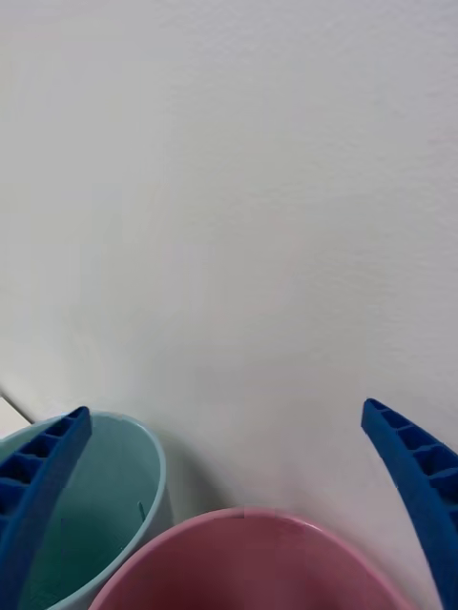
Of the two, the spot at <110, 292> and the spot at <418, 189>, the farther is the spot at <110, 292>.
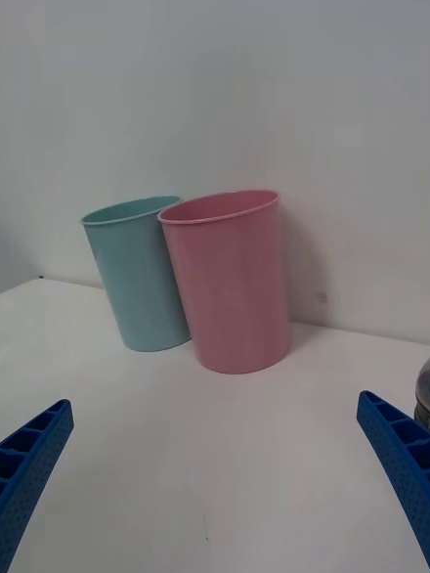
Of the two, the spot at <367, 39> and the spot at <236, 61>, the farther is the spot at <236, 61>.
